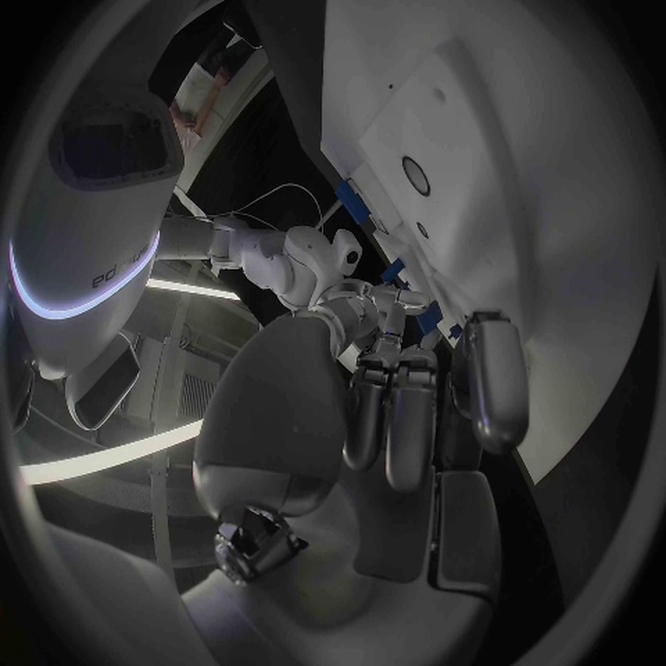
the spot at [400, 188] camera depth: 105 millimetres
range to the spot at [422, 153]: 58 millimetres
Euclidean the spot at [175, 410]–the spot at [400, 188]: 2362 millimetres
